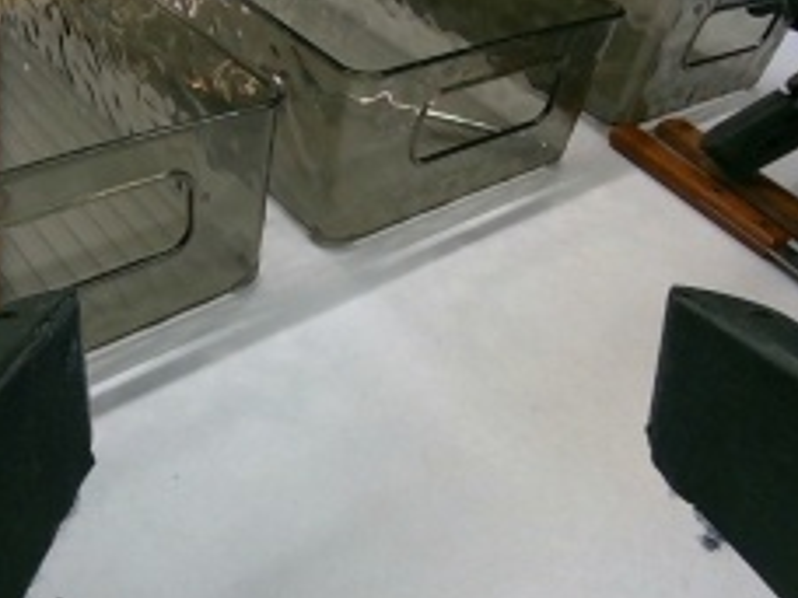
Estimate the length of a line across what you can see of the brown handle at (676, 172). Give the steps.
Actual span ≈ 9.9 cm
Opposite edges: (613, 127), (781, 247)
Apparent span = √((781 − 613)² + (247 − 127)²) = 206 px
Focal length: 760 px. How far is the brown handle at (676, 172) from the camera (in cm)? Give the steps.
Distance from the camera = focal length × actual span ÷ apparent span = 760 × 9.9 ÷ 206 = 36.5 cm
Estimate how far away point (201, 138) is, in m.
0.219
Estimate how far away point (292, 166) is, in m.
0.297
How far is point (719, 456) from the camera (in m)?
0.087
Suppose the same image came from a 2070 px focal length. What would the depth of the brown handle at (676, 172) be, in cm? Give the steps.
Distance from the camera = focal length × actual span ÷ apparent span = 2070 × 9.9 ÷ 206 = 99.5 cm
